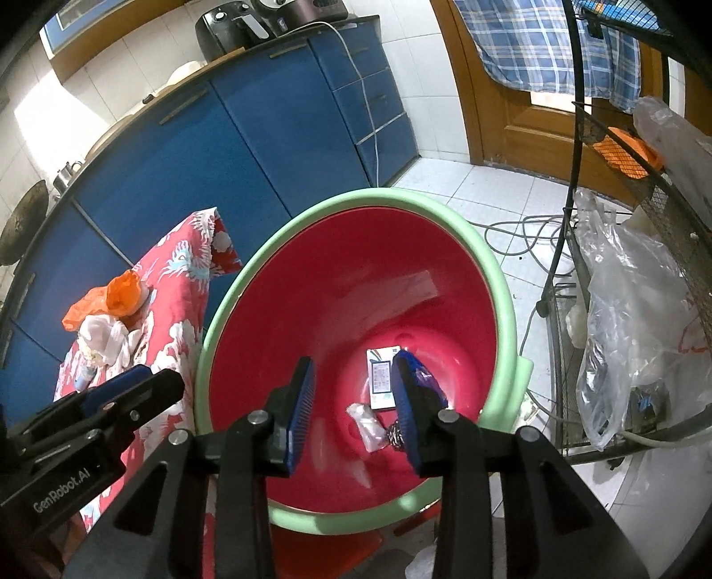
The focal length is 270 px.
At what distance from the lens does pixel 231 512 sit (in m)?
0.041

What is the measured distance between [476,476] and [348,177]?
1068mm

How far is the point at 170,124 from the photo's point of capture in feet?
1.559

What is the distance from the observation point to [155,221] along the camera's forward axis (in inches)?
21.98

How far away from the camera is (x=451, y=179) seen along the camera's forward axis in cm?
108.2

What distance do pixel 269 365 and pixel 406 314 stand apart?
184 millimetres

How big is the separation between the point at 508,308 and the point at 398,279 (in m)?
0.168

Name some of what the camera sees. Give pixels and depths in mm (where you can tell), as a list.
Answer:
- small white printed card box (381, 382): 368 mm
- dark shiny wad (394, 434)
- crumpled clear plastic wrapper (369, 422)

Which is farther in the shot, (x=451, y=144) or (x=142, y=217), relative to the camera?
(x=451, y=144)

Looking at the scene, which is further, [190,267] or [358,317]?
[358,317]

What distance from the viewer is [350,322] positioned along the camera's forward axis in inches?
14.09

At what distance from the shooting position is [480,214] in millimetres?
904

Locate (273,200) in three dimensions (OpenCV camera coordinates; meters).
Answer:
(-0.257, -0.301, 0.804)

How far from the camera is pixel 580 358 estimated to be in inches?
17.70

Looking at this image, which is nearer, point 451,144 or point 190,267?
point 190,267

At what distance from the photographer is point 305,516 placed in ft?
0.352

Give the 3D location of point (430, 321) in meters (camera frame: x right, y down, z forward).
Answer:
(0.099, 0.034, 0.345)

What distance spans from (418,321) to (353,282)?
114 millimetres
